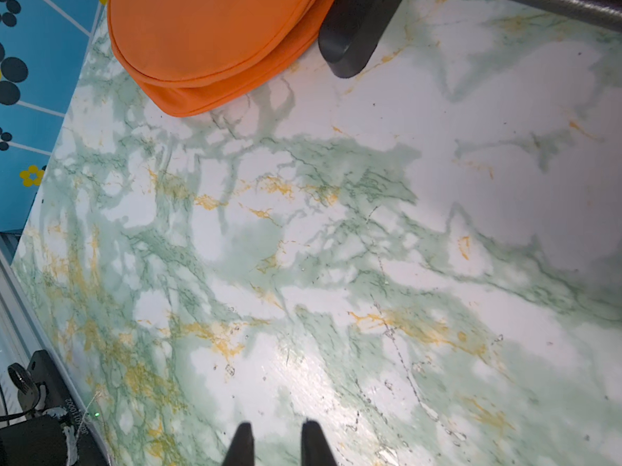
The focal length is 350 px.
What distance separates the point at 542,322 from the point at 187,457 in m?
0.252

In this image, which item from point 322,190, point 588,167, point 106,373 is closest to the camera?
point 588,167

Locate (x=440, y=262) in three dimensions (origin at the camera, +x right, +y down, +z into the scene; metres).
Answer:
(0.070, 0.015, 0.207)

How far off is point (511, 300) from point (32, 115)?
55.2 cm

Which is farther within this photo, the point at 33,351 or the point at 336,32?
the point at 33,351

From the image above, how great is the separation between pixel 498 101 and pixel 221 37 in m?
0.175

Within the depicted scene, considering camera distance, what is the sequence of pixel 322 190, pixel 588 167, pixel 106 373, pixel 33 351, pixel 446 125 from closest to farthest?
pixel 588 167
pixel 446 125
pixel 322 190
pixel 106 373
pixel 33 351

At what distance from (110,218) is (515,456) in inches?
13.78

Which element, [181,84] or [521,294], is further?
[181,84]

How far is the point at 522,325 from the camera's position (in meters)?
0.189

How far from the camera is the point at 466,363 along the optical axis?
0.197 m

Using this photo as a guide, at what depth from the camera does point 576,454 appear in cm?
17.6

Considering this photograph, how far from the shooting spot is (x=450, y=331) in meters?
0.202

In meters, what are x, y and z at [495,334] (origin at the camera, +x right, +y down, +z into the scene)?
(0.092, 0.049, 0.193)

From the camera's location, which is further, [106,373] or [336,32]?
[106,373]

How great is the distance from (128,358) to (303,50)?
0.919 feet

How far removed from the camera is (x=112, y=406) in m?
0.303

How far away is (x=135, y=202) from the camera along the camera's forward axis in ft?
1.027

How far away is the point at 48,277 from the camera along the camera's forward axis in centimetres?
36.6

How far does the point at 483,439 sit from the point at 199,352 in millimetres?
190

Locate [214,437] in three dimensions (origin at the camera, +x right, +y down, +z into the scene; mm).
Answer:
(-73, 143, 253)

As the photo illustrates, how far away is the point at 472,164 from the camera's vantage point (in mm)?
206

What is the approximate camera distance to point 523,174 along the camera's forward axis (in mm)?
196
